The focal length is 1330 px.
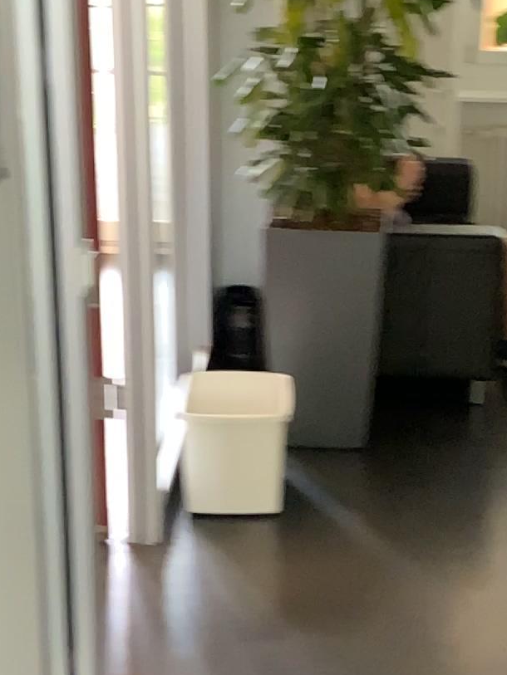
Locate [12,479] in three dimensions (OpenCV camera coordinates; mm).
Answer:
(-338, 201, 1911)

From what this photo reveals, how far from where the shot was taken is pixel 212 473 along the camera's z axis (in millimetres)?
3813

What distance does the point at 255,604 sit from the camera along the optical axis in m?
3.36

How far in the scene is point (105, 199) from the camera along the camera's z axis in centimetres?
327

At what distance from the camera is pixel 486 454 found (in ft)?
14.1

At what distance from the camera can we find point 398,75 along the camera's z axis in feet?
13.4

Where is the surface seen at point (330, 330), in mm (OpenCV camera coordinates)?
(248, -24, 4262)

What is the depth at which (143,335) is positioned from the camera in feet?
11.7

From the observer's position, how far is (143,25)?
10.9 ft

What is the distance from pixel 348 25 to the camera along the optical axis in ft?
13.3

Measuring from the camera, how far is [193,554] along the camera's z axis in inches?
143

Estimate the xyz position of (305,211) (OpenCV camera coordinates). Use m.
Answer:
(0.16, -0.39, 4.16)
